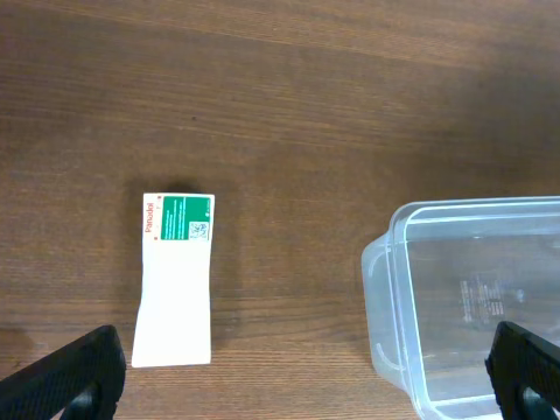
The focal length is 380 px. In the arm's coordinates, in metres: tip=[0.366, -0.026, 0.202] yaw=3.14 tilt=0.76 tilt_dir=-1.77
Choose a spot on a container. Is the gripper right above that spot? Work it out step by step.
Container: pixel (538, 261)
Going straight down, the gripper lands at: (258, 328)
Gap right in the picture ≈ 0.263 m
Gap up in the picture ≈ 0.061 m
Picture right, in the arm's axes = (cos(yaw), sin(yaw)) = (cos(3.14), sin(3.14)) = (-1.000, 0.002)
Picture up, in the arm's axes = (-sin(yaw), cos(yaw)) = (-0.002, -1.000)
Move = gap right × picture right + gap up × picture up = 0.263 × (-1.000, 0.002) + 0.061 × (-0.002, -1.000) = (-0.263, -0.060) m
Target = tip + move = (0.366, -0.026) + (-0.263, -0.060) = (0.103, -0.086) m
Distance to move = √((-0.263)² + (-0.060)²) = 0.270 m
Lined up (within 0.02 m)? 0.270 ≥ 0.02, so no
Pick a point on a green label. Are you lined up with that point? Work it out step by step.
Green label: pixel (186, 210)
Going straight down, the gripper lands at: (258, 328)
Gap right in the picture ≈ -0.058 m
Gap up in the picture ≈ 0.083 m
Picture right, in the arm's axes = (cos(yaw), sin(yaw)) = (cos(3.14), sin(3.14)) = (-1.000, 0.002)
Picture up, in the arm's axes = (-sin(yaw), cos(yaw)) = (-0.002, -1.000)
Move = gap right × picture right + gap up × picture up = -0.058 × (-1.000, 0.002) + 0.083 × (-0.002, -1.000) = (0.058, -0.083) m
Target = tip + move = (0.366, -0.026) + (0.058, -0.083) = (0.424, -0.109) m
Distance to move = √(0.058² + (-0.083)²) = 0.101 m
Lined up (within 0.02 m)? 0.101 ≥ 0.02, so no
